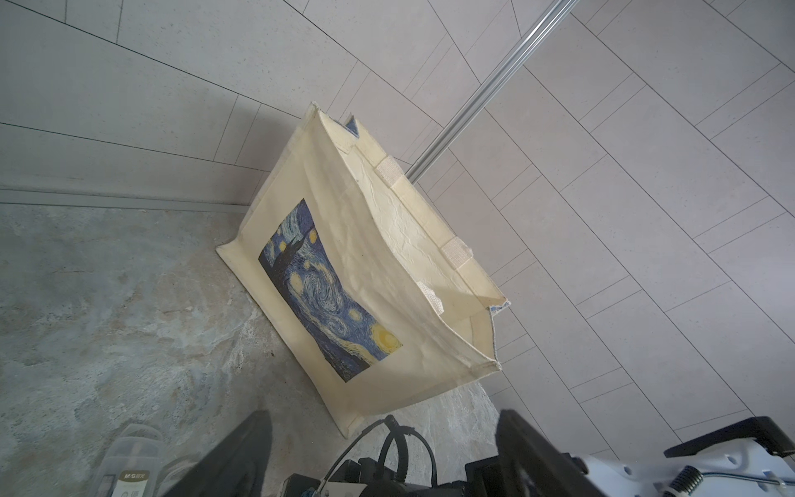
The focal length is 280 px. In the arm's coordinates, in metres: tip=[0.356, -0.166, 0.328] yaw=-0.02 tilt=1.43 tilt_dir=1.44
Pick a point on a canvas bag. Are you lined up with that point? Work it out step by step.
Canvas bag: at (374, 292)
Where the gripper would land, going straight down: below the image
Error right in the image ≈ 0.062 m
Error up in the image ≈ 0.181 m
Image right, in the arm's axes = (cos(yaw), sin(yaw)) = (cos(-0.02), sin(-0.02)) = (1.000, -0.020)
Image up, in the arm's axes = (-sin(yaw), cos(yaw)) = (0.020, 1.000)
Move = error right * image right + error up * image up = 0.062 * (1.000, -0.020) + 0.181 * (0.020, 1.000) = (0.066, 0.180) m
Goal = tip + move = (0.356, -0.166) + (0.066, 0.180) = (0.422, 0.014) m
Length of the move = sqrt(0.066^2 + 0.180^2) = 0.192 m
Lined up (within 0.02 m)? 0.192 >= 0.02, so no
